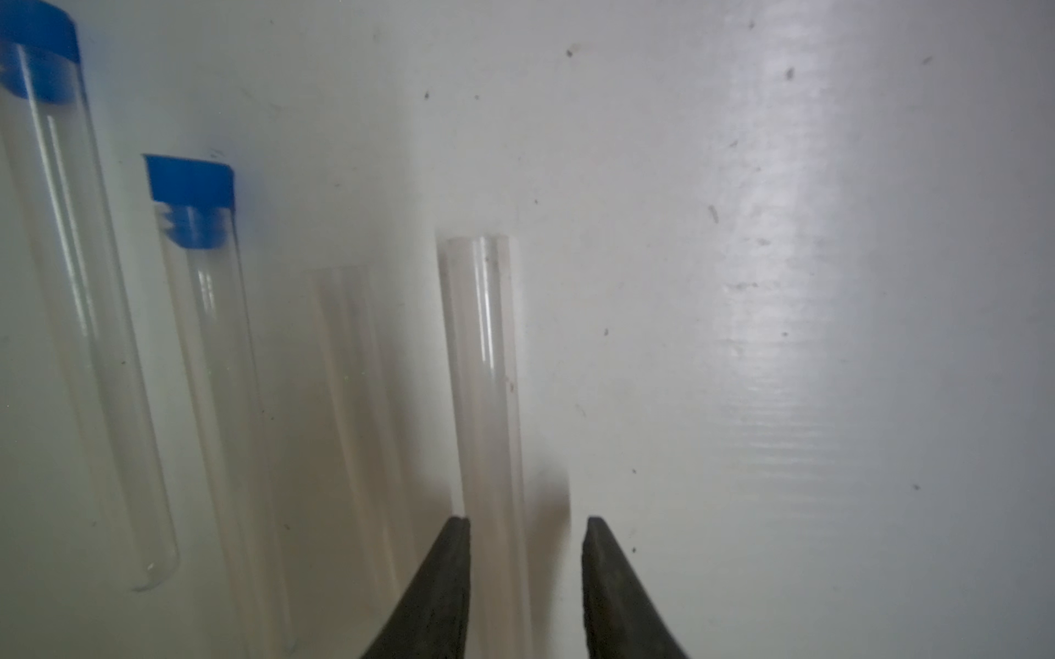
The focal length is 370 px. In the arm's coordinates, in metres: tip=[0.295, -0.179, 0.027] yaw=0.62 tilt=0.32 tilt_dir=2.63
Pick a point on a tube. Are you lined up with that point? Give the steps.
Tube: pixel (474, 259)
Going straight down, the gripper lands at: (534, 498)
Error right in the image ≈ -0.015 m
Error up in the image ≈ 0.066 m
Image right, in the arm's axes = (cos(yaw), sin(yaw)) = (cos(0.62), sin(0.62)) = (0.814, 0.581)
Image up, in the arm's axes = (-sin(yaw), cos(yaw)) = (-0.581, 0.814)
Move = error right × image right + error up × image up = -0.015 × (0.814, 0.581) + 0.066 × (-0.581, 0.814) = (-0.051, 0.045) m
Goal = tip + move = (0.295, -0.179) + (-0.051, 0.045) = (0.244, -0.134) m
Distance to move = √((-0.051)² + 0.045²) = 0.068 m
Lined up (within 0.02 m)? 0.068 ≥ 0.02, so no
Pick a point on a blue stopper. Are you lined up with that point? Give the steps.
Blue stopper: pixel (192, 186)
Going straight down, the gripper lands at: (534, 498)
Error right in the image ≈ -0.085 m
Error up in the image ≈ 0.083 m
Image right, in the arm's axes = (cos(yaw), sin(yaw)) = (cos(0.62), sin(0.62)) = (0.814, 0.581)
Image up, in the arm's axes = (-sin(yaw), cos(yaw)) = (-0.581, 0.814)
Move = error right × image right + error up × image up = -0.085 × (0.814, 0.581) + 0.083 × (-0.581, 0.814) = (-0.117, 0.018) m
Goal = tip + move = (0.295, -0.179) + (-0.117, 0.018) = (0.178, -0.161) m
Distance to move = √((-0.117)² + 0.018²) = 0.118 m
Lined up (within 0.02 m)? 0.118 ≥ 0.02, so no
